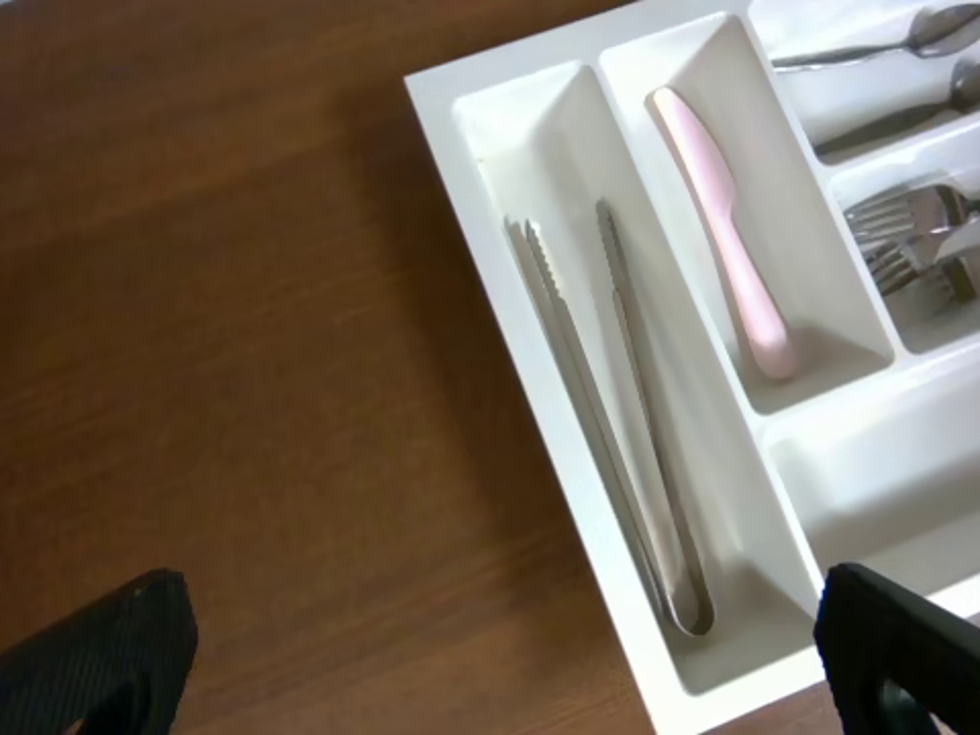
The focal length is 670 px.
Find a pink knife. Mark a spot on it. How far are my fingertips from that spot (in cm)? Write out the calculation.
Where the fingertips would meet: at (503, 603), depth ≈ 9.5 cm
Pink knife: at (697, 152), depth ≈ 37.1 cm
Ahead = object depth − fingertip depth = 37.1 − 9.5 = 27.6 cm
Right of the fingertips ≈ 10.6 cm
Down from the fingertips ≈ -15.5 cm
Total distance = √(ahead² + right² + down²) = √(27.6² + 10.6² + (-15.5)²) = 33.4 cm
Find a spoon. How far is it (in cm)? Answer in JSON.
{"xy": [927, 43], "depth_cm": 38.7}
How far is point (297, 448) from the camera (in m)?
0.35
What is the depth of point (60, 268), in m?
0.36
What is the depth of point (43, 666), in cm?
6.6
